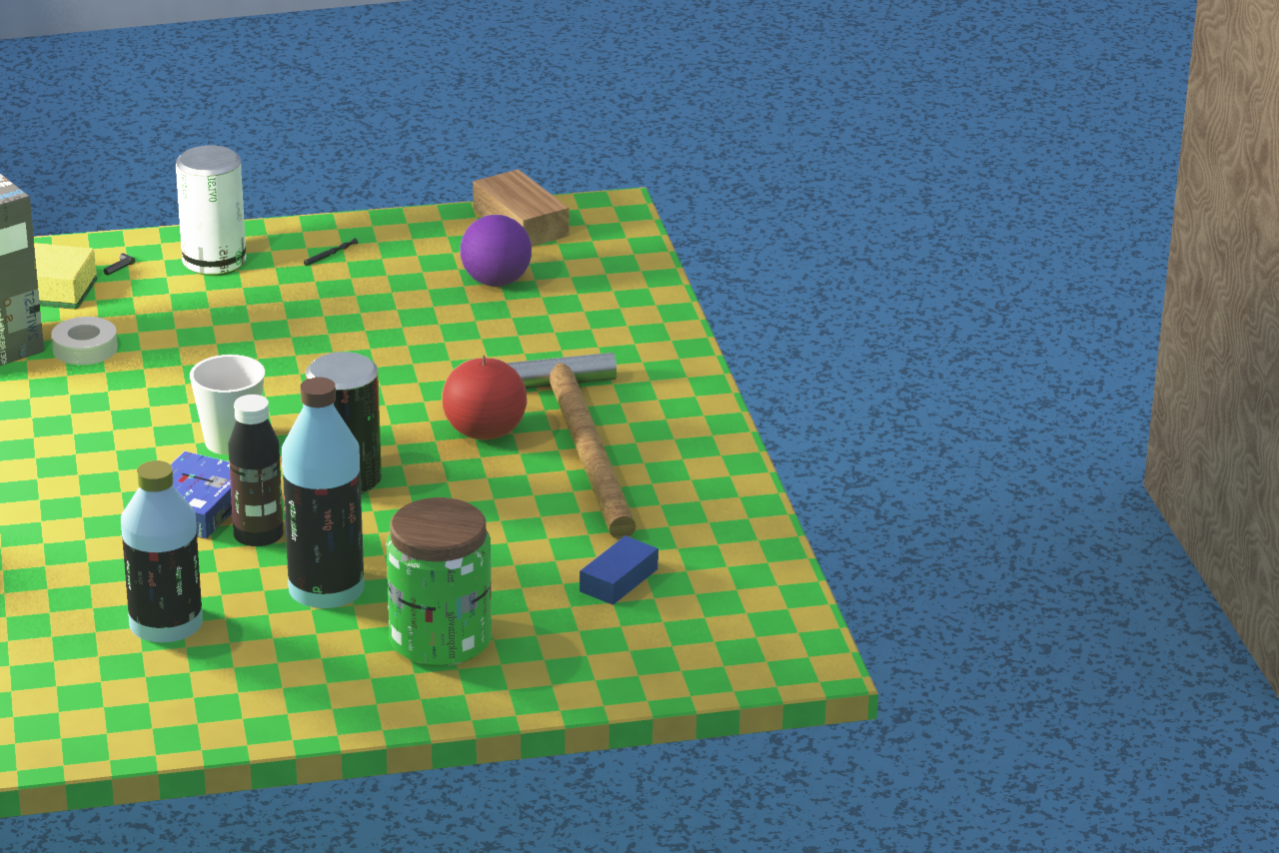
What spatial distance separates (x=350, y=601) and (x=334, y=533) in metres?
0.08

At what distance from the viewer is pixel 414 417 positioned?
313.4cm

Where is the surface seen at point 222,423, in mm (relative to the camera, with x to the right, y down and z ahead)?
(-391, -3, 3045)

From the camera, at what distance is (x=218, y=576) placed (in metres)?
2.89

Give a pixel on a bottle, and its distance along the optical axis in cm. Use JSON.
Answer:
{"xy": [161, 558], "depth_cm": 275.9}

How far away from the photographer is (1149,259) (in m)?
5.18

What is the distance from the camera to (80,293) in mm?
3309

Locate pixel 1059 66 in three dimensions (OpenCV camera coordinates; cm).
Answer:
(75.1, -64.4, 580.5)

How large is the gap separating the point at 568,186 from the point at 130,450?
7.762 ft

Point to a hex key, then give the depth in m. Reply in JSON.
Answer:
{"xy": [120, 264], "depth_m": 3.378}

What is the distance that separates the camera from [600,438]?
3065 mm

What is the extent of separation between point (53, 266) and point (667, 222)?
6.786 ft

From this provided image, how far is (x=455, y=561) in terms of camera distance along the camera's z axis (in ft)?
8.94

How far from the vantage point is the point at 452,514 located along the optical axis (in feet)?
9.05

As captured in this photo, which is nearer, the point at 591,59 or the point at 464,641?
the point at 464,641

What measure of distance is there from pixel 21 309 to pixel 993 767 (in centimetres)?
144.1

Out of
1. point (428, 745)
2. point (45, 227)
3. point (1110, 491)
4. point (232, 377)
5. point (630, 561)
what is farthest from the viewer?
point (45, 227)

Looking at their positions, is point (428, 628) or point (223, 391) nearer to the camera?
point (428, 628)

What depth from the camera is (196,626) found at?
281.7cm
